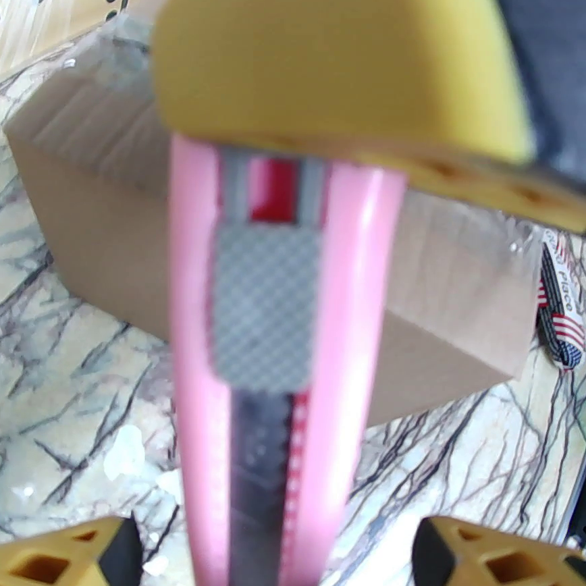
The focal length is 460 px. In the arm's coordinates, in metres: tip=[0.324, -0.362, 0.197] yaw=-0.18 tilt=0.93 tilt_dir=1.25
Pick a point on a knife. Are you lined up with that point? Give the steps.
Knife: at (264, 405)
Where the gripper would land if lowered straight down: (254, 525)
Gap right in the image: about -0.006 m (measured in the arm's xy plane; from this camera angle, the point appears right of the landing spot)
Gap up in the image: about 0.016 m
Image right, in the arm's axes = (cos(yaw), sin(yaw)) = (cos(-0.18), sin(-0.18)) = (0.984, -0.179)
Image up, in the arm's axes = (-sin(yaw), cos(yaw)) = (0.179, 0.984)
Move = gap right * image right + gap up * image up = -0.006 * (0.984, -0.179) + 0.016 * (0.179, 0.984) = (-0.003, 0.017) m
New position = tip + move = (0.324, -0.362) + (-0.003, 0.017) = (0.321, -0.345) m
Distance to move = sqrt((-0.003)^2 + 0.017^2) = 0.017 m
Lined up (within 0.02 m)? 0.017 < 0.02, so yes
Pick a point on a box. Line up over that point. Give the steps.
Box: at (109, 208)
Where the gripper would land if lowered straight down: (254, 525)
Gap right in the image: about -0.051 m
Gap up in the image: about 0.112 m
Image right, in the arm's axes = (cos(yaw), sin(yaw)) = (cos(-0.18), sin(-0.18)) = (0.984, -0.179)
Image up, in the arm's axes = (-sin(yaw), cos(yaw)) = (0.179, 0.984)
Move = gap right * image right + gap up * image up = -0.051 * (0.984, -0.179) + 0.112 * (0.179, 0.984) = (-0.030, 0.119) m
New position = tip + move = (0.324, -0.362) + (-0.030, 0.119) = (0.294, -0.243) m
Distance to move = sqrt((-0.030)^2 + 0.119^2) = 0.123 m
Lined up before the move (within 0.02 m)? 0.123 >= 0.02, so no
